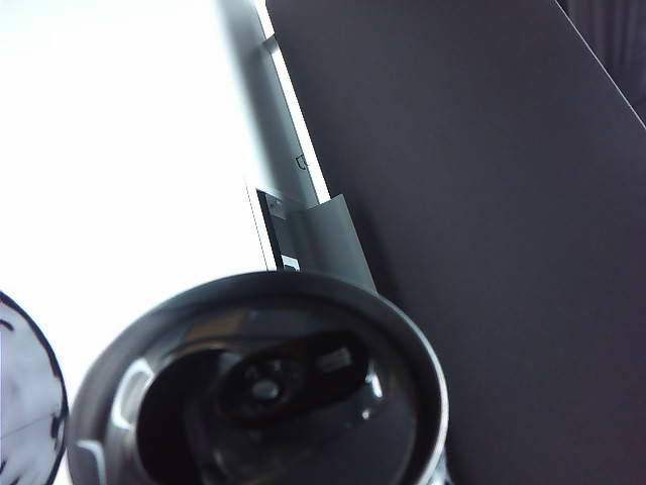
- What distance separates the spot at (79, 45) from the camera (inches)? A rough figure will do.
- Maybe 14 inches.
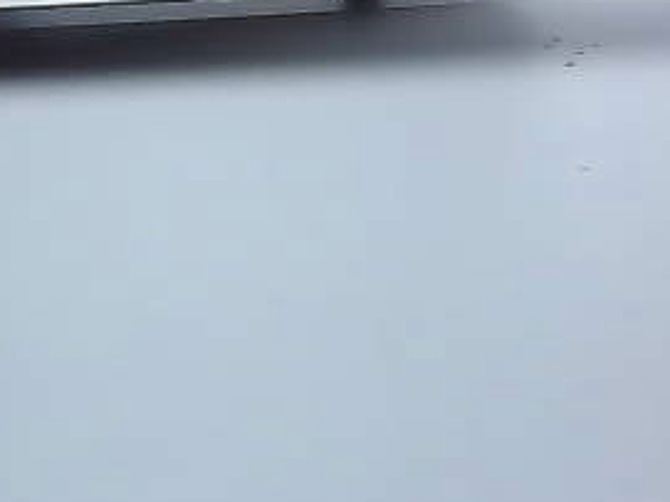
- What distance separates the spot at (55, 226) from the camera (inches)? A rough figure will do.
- Maybe 18 inches.
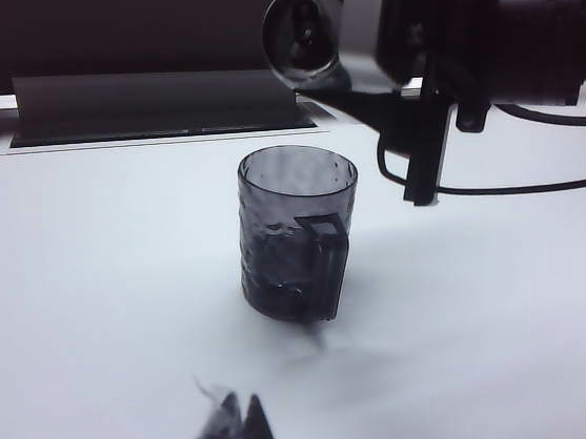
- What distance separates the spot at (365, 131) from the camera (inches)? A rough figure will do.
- Maybe 25 inches.
